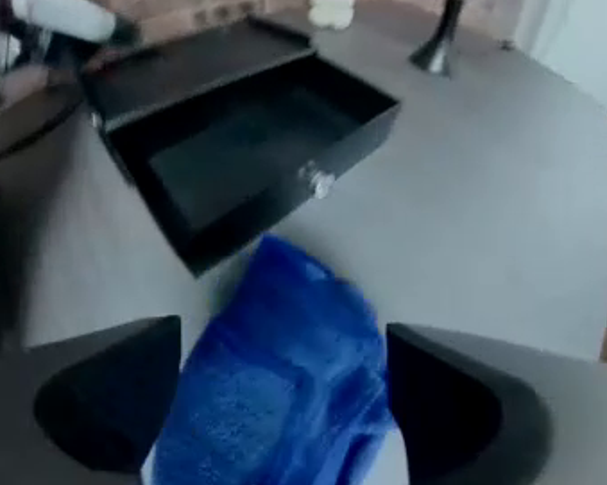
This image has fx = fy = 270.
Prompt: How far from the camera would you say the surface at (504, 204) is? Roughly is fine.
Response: 0.26 m

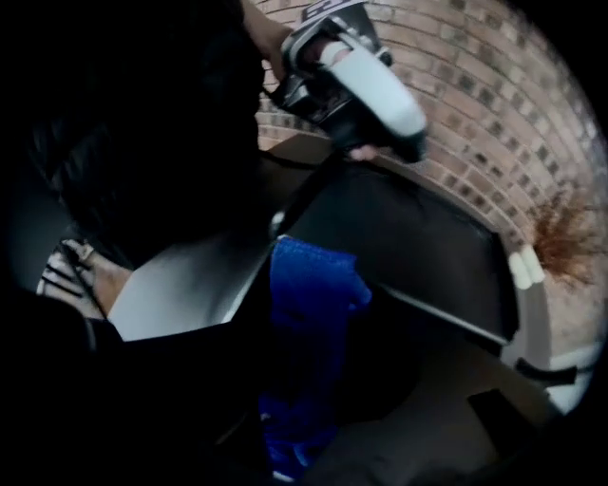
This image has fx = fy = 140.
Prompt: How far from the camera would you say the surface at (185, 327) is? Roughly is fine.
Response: 0.12 m

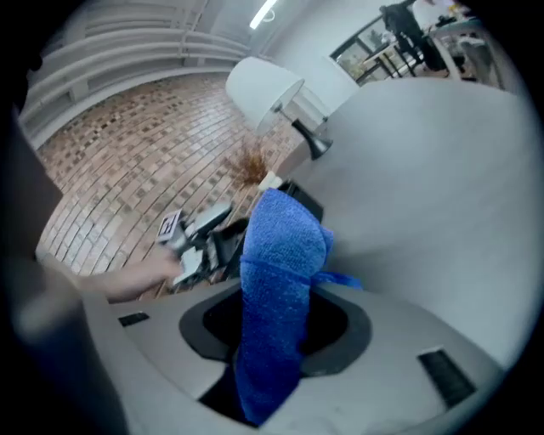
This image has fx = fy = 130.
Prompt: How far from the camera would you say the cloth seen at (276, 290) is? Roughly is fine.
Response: 0.08 m

